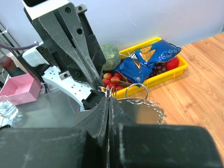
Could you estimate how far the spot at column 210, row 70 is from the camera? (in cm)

64.4 cm

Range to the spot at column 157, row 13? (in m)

0.681 m

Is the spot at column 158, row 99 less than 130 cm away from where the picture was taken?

Yep

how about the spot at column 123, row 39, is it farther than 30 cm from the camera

Yep

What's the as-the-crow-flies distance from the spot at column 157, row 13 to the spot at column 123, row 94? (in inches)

15.8 in

